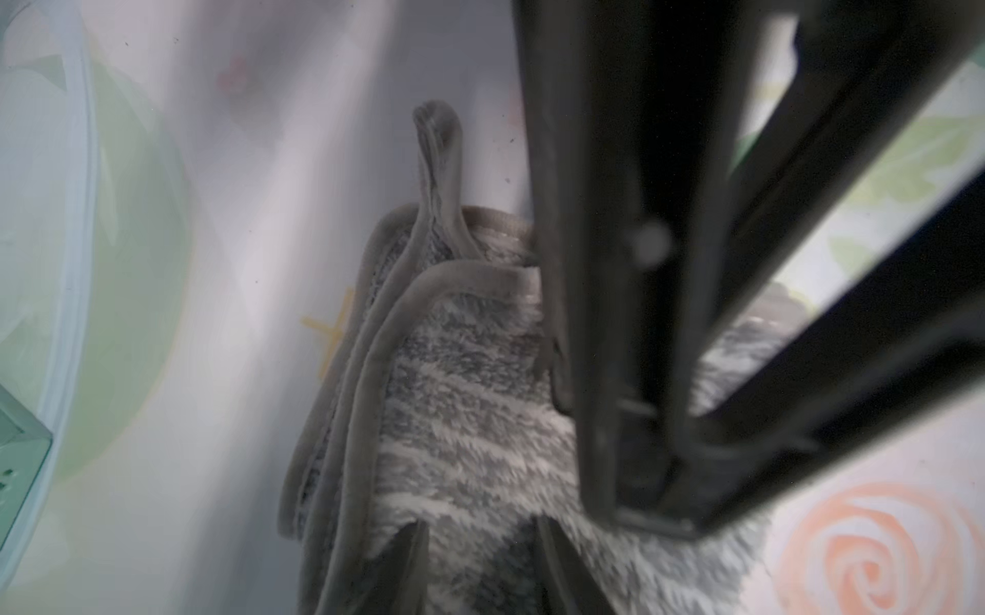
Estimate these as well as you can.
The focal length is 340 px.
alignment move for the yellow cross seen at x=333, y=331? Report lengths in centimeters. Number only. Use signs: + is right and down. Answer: -5.5, -2.8
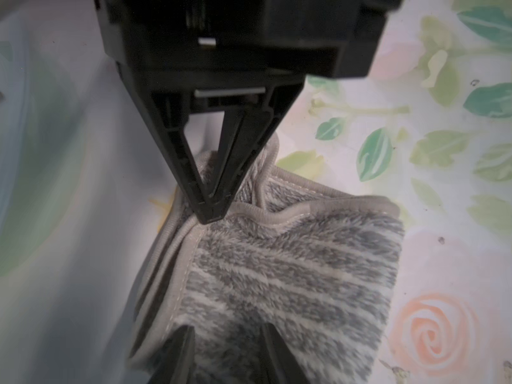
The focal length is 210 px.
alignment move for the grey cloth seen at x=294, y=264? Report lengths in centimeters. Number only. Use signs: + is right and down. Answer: +3.3, -1.2
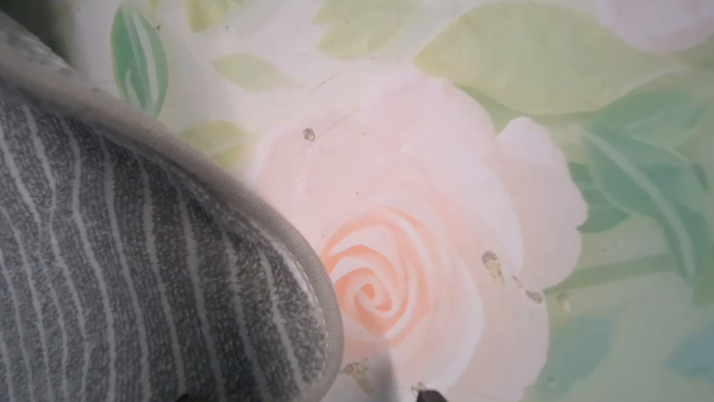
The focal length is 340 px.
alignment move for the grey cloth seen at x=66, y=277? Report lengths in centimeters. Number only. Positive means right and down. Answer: -8.1, -1.6
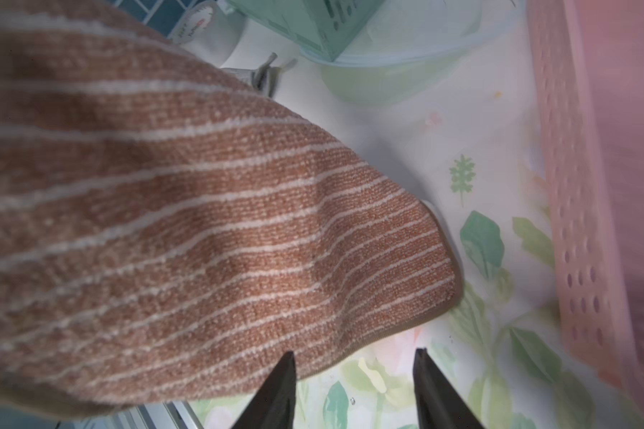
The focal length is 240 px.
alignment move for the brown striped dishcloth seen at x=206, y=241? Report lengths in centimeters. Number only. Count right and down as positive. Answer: -6.3, -3.2
